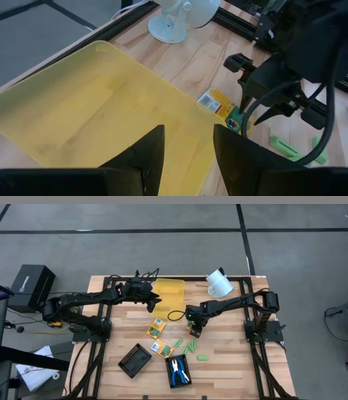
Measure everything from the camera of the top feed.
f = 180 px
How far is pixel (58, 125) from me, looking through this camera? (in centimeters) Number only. 26.6
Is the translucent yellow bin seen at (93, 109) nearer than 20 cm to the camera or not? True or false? false
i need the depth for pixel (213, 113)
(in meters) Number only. 0.275
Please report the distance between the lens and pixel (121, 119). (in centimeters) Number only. 30.0
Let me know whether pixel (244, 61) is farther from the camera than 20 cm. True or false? true
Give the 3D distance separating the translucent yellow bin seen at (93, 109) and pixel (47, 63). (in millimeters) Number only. 120
